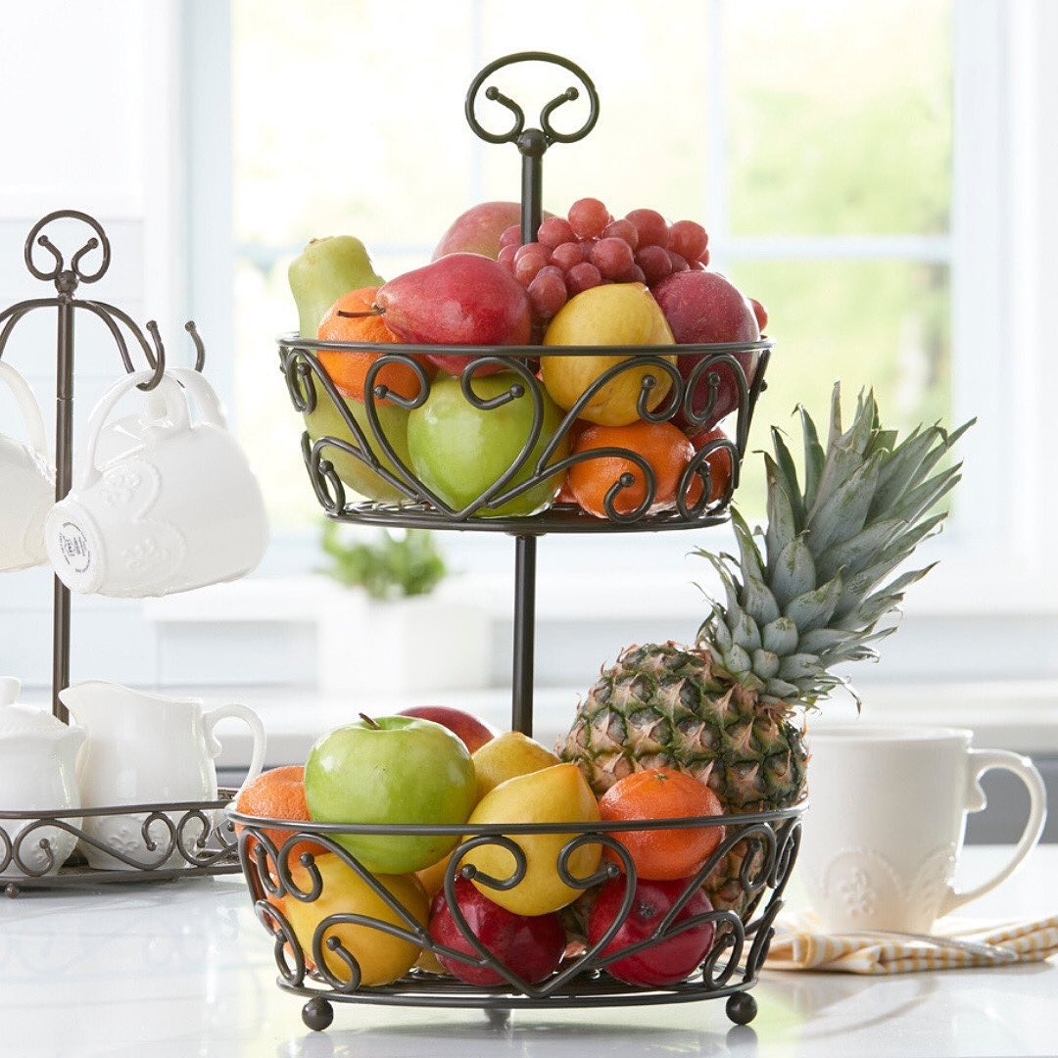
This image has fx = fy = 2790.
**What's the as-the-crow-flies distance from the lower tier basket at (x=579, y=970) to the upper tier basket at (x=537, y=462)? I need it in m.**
0.23

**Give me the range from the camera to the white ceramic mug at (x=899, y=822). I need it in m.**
1.45

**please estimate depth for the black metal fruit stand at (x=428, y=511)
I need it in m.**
1.33

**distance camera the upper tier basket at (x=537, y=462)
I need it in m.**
1.29

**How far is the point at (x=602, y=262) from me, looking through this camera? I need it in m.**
1.31

